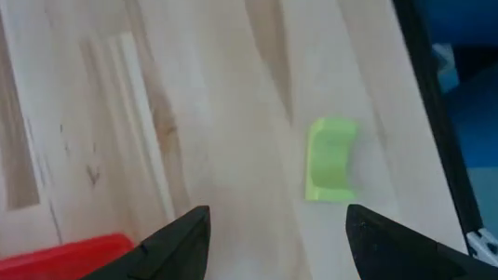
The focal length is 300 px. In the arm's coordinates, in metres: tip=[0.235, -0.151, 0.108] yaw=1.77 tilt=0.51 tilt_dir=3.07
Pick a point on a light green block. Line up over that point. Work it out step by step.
Light green block: at (329, 161)
Where the gripper would land: (245, 215)
Gap right in the picture ≈ 0.068 m
Gap up in the picture ≈ 0.042 m
Picture right, in the arm's axes = (cos(yaw), sin(yaw)) = (cos(1.77), sin(1.77)) = (-0.198, 0.980)
Picture up, in the arm's axes = (-sin(yaw), cos(yaw)) = (-0.980, -0.198)
Move = gap right × picture right + gap up × picture up = 0.068 × (-0.198, 0.980) + 0.042 × (-0.980, -0.198) = (-0.055, 0.058) m
Target = tip + move = (0.235, -0.151) + (-0.055, 0.058) = (0.180, -0.093) m
Length of the move = √((-0.055)² + 0.058²) = 0.080 m
Already lined up (within 0.02 m)? 0.080 ≥ 0.02, so no
